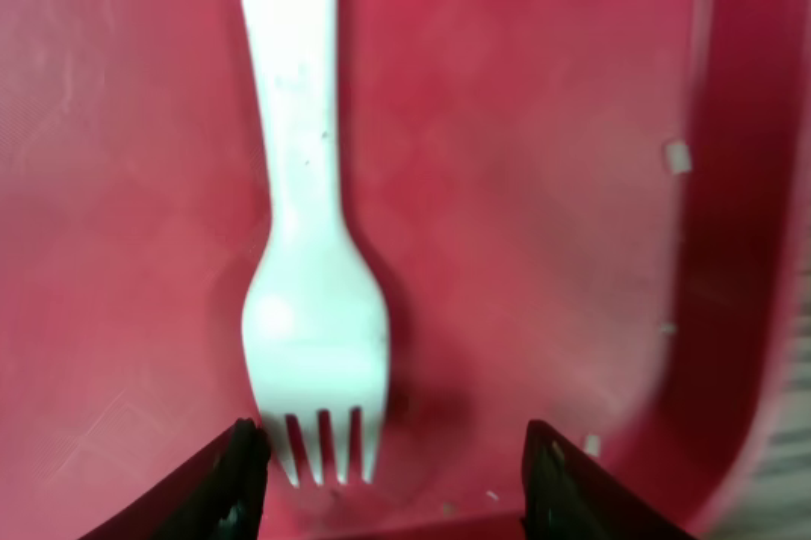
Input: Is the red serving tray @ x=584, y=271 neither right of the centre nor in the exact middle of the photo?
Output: No.
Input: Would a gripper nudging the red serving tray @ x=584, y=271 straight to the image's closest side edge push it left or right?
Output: Right.
